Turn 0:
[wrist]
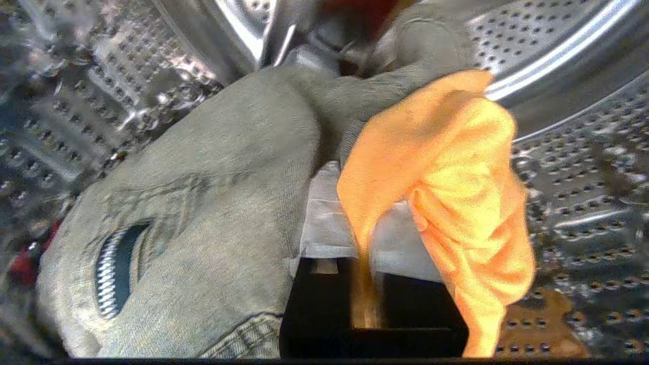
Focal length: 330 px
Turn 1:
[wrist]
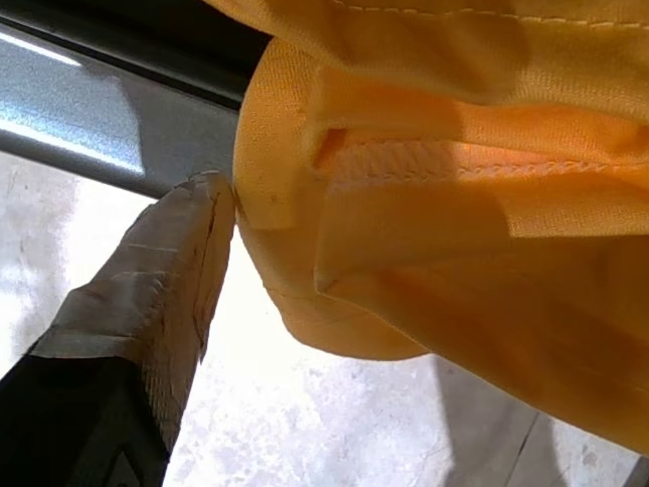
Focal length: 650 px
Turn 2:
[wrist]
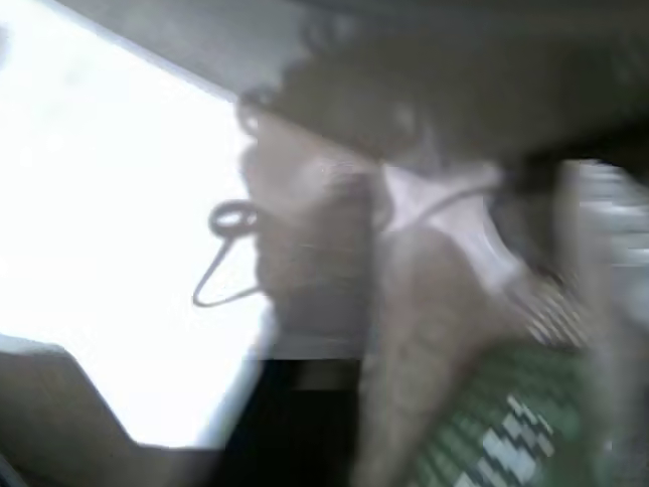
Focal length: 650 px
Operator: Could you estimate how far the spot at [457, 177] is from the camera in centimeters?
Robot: That's 69.3cm.
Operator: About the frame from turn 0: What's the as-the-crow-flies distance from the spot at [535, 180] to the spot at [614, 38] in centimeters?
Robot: Somewhere around 15.5cm.
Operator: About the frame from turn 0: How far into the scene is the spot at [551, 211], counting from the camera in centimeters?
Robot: Somewhere near 30.3cm.
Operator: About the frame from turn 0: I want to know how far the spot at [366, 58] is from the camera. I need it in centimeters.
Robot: Depth: 44.2cm.
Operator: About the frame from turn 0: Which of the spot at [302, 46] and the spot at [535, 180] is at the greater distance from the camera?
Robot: That would be the spot at [302, 46].
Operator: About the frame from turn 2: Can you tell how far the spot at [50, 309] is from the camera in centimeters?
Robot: 64.0cm or so.
